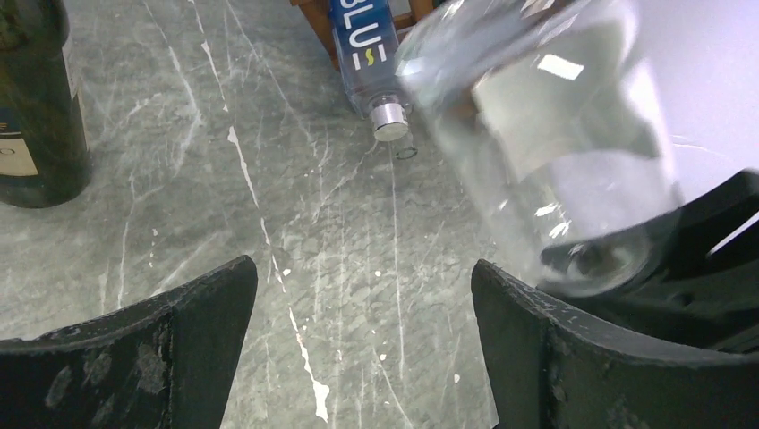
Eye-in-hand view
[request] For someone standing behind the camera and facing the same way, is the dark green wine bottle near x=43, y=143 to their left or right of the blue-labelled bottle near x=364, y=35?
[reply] left
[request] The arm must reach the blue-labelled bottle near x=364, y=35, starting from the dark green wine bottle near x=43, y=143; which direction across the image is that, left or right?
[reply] right
